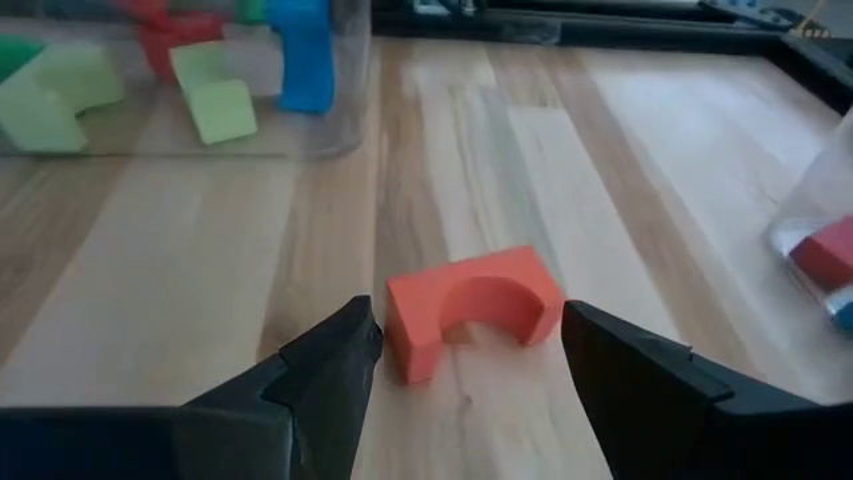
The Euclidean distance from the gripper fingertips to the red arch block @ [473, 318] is 2.8 inches.
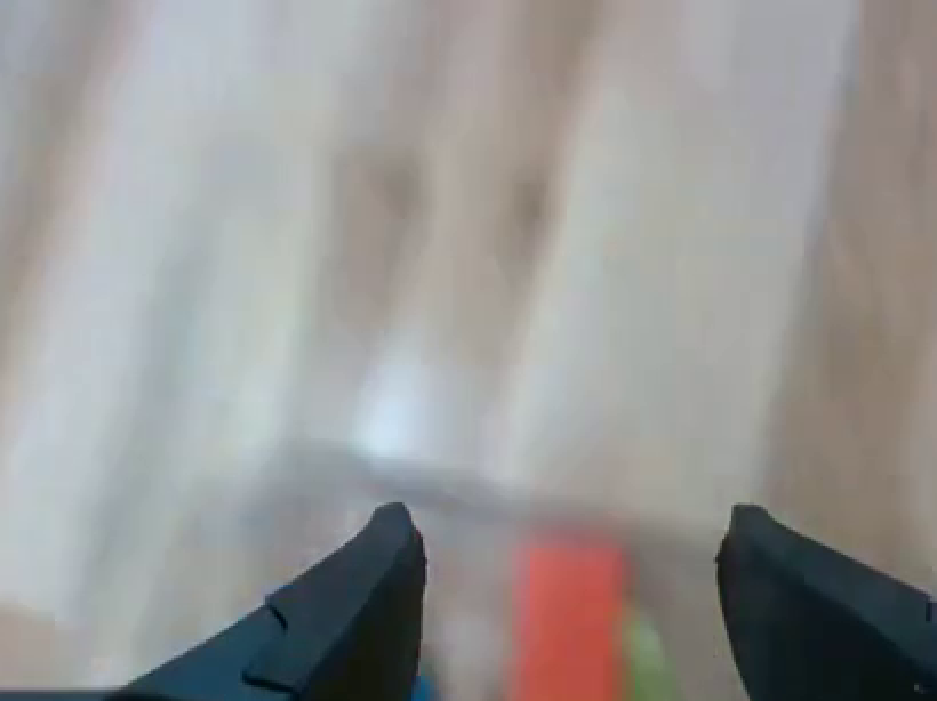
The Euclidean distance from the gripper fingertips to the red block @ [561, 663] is 4.7 inches.
